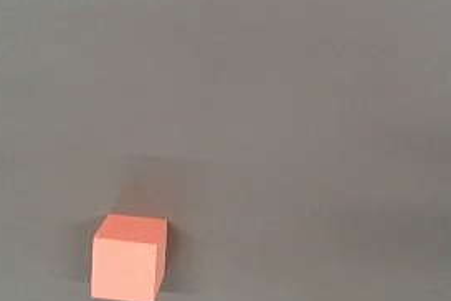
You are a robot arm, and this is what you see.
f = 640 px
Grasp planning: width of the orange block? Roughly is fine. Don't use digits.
seven centimetres

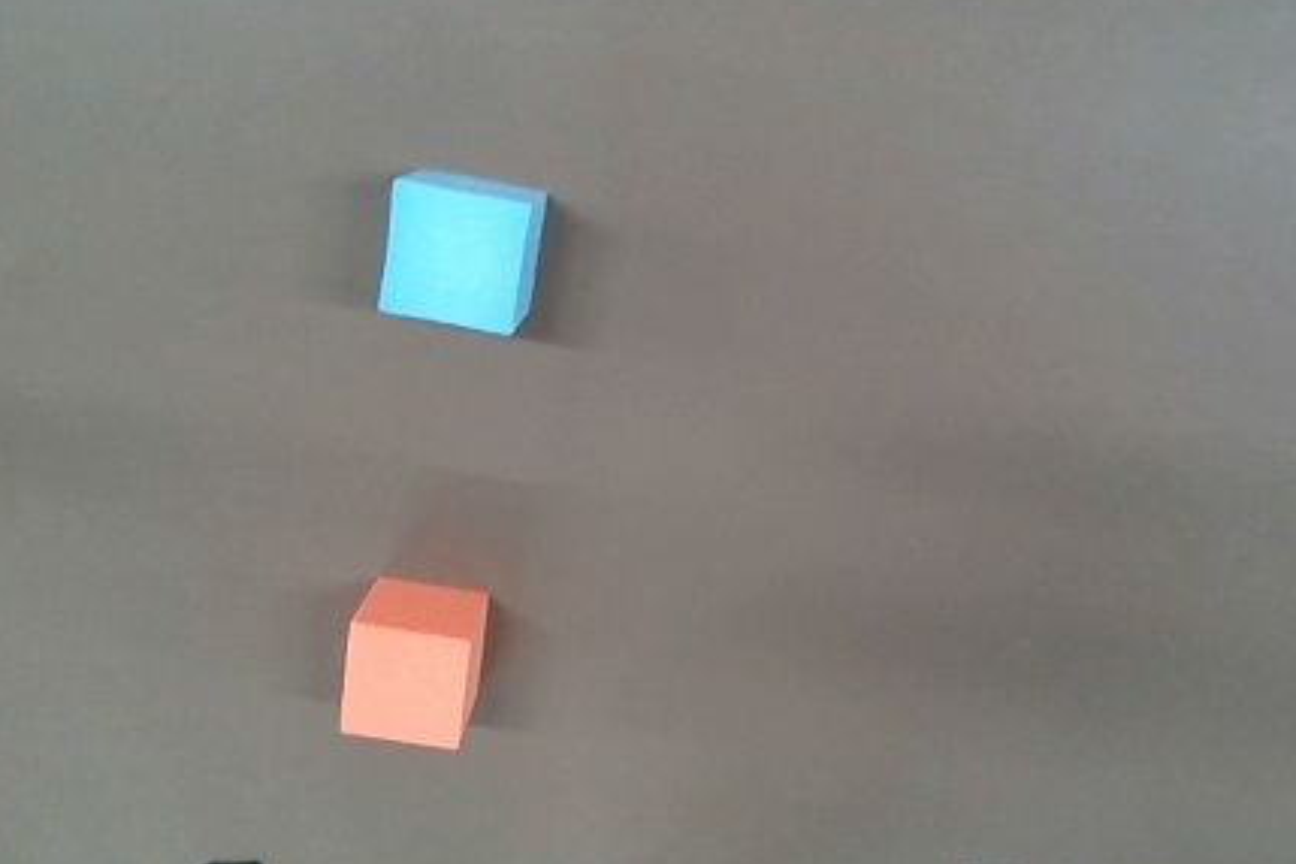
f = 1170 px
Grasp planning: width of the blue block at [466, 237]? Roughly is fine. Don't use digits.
six centimetres

